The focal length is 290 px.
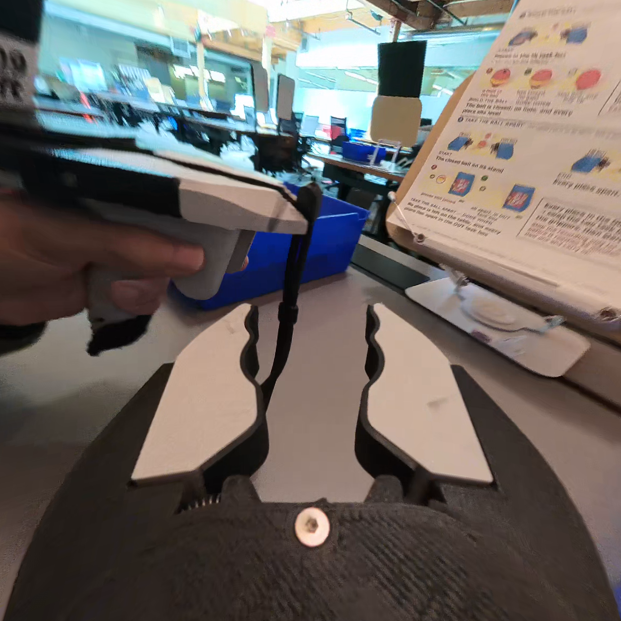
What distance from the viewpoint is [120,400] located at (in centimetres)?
22.6

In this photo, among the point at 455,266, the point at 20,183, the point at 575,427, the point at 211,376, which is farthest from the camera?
the point at 455,266

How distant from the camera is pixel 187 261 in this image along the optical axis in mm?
132

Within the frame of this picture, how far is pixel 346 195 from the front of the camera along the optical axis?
256.3cm

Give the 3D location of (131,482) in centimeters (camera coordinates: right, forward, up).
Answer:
(-3.7, 5.9, -3.6)

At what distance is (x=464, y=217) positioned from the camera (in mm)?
343

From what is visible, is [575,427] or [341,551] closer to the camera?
[341,551]

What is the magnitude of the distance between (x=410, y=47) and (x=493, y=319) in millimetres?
1763

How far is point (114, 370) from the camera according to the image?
251 mm

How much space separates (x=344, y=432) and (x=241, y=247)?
0.536ft

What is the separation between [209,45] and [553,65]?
655.7cm

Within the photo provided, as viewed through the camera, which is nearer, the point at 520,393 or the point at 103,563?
the point at 103,563

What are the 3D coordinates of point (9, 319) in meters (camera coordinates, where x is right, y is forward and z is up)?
(-0.152, 0.148, -0.005)

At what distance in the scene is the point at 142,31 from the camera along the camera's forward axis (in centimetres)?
461.2

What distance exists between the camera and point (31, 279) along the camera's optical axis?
13.2 cm

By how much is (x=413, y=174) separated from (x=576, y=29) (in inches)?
7.86

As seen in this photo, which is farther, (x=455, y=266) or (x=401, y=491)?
(x=455, y=266)

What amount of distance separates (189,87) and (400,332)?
656.3 centimetres

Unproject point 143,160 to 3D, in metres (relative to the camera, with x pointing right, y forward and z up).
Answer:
(-0.070, 0.127, 0.063)

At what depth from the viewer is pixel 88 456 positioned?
0.063m

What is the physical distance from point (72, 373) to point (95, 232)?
0.181 m

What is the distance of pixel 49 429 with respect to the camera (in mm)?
198

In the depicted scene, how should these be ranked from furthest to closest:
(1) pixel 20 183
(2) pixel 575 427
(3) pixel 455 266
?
1. (3) pixel 455 266
2. (2) pixel 575 427
3. (1) pixel 20 183
